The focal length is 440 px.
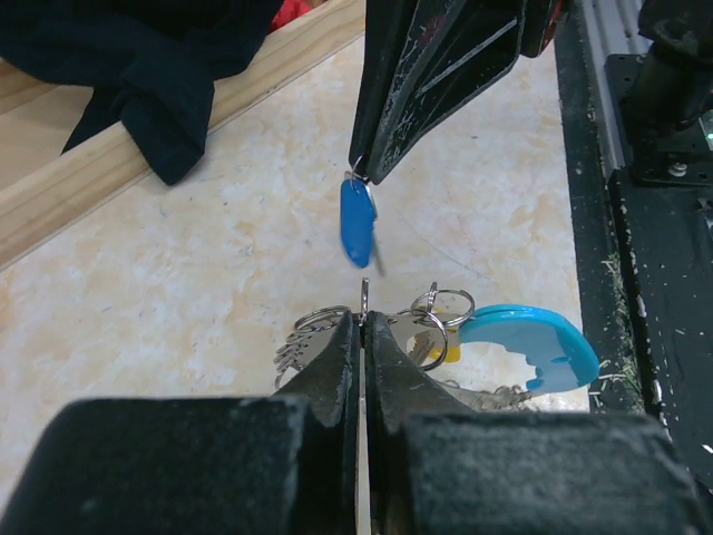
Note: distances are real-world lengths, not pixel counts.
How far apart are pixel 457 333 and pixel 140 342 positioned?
26.4cm

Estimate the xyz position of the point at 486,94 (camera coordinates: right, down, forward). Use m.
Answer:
(0.134, -0.188, 0.469)

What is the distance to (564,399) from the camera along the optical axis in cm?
28.0

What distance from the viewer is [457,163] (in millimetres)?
411

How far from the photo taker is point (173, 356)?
316 millimetres

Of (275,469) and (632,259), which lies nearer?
(275,469)

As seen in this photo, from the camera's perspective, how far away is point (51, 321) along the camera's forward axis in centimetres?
33.8

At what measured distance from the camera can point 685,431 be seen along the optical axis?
26.5 cm

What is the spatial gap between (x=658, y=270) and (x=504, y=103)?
0.759 ft

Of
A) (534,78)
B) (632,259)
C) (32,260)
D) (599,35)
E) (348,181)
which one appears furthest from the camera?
(599,35)

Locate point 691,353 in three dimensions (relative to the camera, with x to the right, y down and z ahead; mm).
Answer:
(223, 58, 291)

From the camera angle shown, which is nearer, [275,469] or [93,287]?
[275,469]

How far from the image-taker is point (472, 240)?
359 millimetres

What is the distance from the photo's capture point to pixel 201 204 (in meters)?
0.400

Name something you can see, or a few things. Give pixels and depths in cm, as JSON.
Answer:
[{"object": "light blue tag", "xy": [524, 346], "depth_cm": 16.1}, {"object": "blue-headed key", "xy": [357, 223], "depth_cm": 18.2}]

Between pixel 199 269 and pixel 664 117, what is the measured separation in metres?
0.434

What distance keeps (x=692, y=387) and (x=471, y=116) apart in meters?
0.306

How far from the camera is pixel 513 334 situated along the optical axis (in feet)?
0.510
